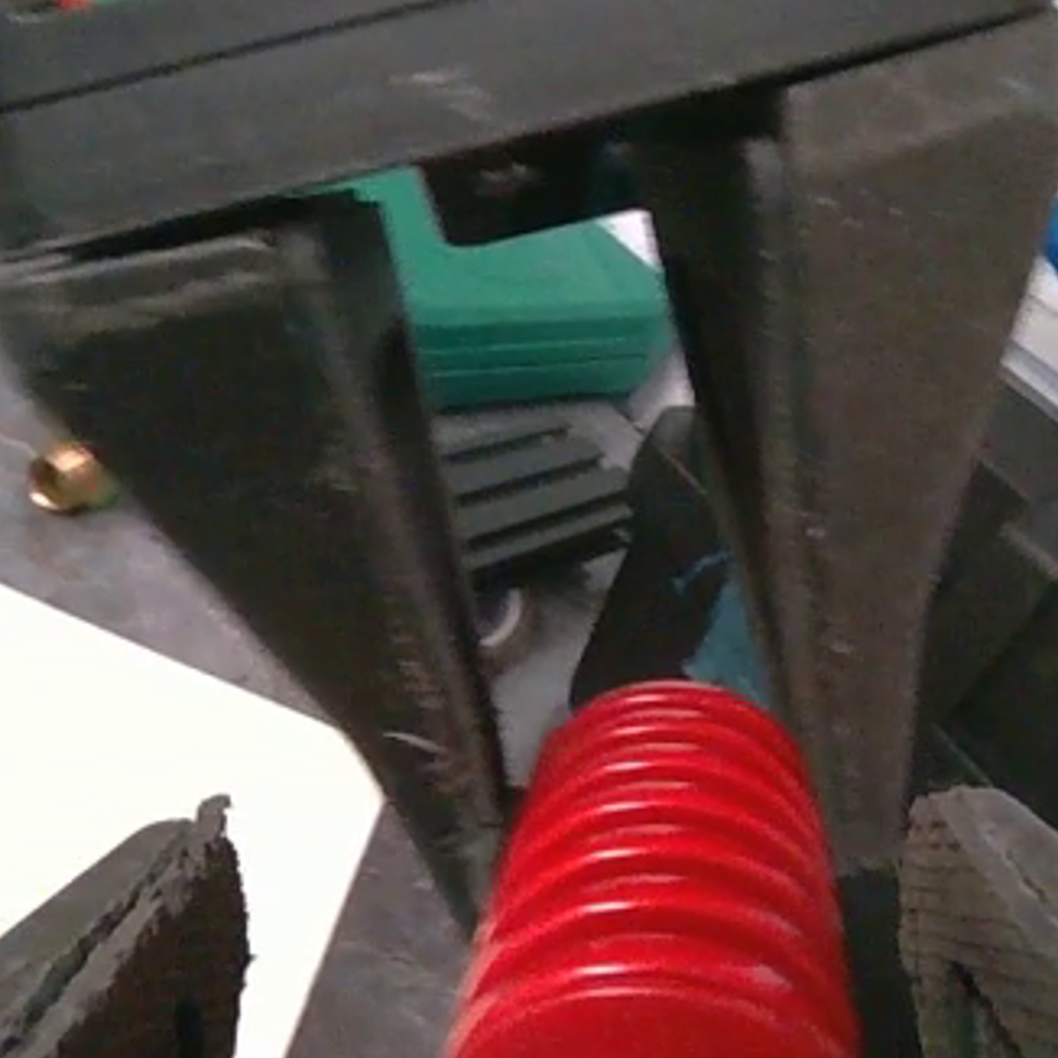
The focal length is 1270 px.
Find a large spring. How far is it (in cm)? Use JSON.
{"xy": [650, 1056], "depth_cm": 7.5}
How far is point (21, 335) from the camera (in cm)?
8.0
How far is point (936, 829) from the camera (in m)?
0.09
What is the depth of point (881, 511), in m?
0.09
